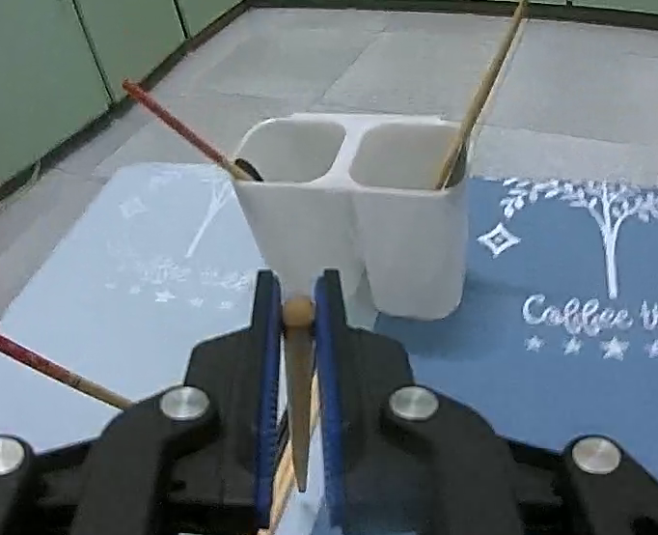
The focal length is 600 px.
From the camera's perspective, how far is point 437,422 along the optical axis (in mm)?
80

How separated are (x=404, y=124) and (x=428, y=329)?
142 mm

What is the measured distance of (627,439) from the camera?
12.52 inches

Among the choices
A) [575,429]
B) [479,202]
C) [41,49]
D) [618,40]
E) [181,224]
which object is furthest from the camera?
[618,40]

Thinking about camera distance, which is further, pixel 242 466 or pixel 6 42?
pixel 6 42

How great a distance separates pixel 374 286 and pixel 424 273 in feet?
0.14

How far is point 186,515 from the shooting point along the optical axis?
72 mm

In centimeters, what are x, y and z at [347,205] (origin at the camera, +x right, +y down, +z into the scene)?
(1.1, -3.7, 35.2)

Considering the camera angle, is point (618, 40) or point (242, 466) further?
point (618, 40)

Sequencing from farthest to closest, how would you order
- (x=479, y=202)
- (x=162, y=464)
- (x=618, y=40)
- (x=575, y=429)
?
(x=618, y=40)
(x=479, y=202)
(x=575, y=429)
(x=162, y=464)

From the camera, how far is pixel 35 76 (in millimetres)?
1462

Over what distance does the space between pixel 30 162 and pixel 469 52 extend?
1.37 metres

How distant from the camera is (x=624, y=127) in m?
1.31

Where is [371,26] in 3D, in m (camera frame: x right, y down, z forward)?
(0.157, -0.832, 1.937)

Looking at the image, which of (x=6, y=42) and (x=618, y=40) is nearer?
(x=6, y=42)

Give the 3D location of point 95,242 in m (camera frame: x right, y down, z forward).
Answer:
(-0.221, -0.018, 0.532)

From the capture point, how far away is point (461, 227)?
0.36m

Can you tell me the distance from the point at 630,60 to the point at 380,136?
1.52 meters

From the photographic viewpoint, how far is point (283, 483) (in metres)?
0.34

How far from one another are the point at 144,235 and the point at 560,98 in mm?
1272

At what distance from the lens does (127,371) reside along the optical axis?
0.42 metres

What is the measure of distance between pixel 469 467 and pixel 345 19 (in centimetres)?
216.0

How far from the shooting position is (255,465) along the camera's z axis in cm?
7.7
